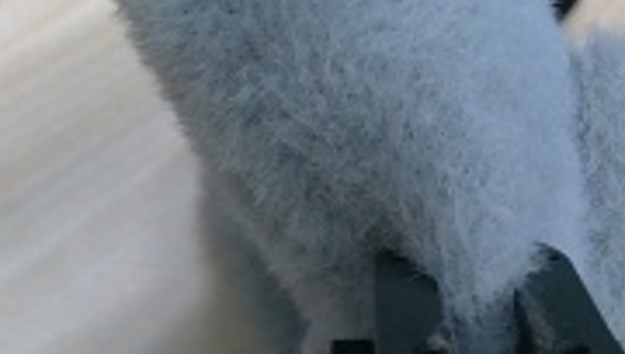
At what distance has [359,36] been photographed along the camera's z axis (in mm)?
99

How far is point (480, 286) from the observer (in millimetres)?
92

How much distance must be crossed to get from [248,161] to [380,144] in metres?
0.02

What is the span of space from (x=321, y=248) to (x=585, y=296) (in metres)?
0.04

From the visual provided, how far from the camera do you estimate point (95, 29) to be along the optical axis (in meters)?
0.26

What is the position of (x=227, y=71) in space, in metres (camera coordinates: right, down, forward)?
(-0.011, -0.014, 0.107)

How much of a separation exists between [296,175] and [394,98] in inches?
0.71

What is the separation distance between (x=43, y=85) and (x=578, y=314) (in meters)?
0.21

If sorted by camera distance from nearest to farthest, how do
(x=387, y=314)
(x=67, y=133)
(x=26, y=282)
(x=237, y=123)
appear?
(x=387, y=314) → (x=237, y=123) → (x=26, y=282) → (x=67, y=133)

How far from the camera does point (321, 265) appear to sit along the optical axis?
0.11 m

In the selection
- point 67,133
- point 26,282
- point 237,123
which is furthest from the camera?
point 67,133

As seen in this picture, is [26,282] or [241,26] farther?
[26,282]

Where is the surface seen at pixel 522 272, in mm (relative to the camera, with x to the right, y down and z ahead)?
(27, 12, 94)

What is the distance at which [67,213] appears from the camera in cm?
23.0

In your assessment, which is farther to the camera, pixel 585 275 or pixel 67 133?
pixel 67 133

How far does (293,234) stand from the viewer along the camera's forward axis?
0.359 ft

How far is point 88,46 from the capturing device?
260 millimetres

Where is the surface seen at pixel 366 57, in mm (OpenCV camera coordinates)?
(7, -15, 98)

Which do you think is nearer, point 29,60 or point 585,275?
point 585,275

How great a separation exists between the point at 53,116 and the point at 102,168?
0.075 feet

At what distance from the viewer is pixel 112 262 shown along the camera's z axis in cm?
22.5

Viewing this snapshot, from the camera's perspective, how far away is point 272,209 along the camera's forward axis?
0.11 meters
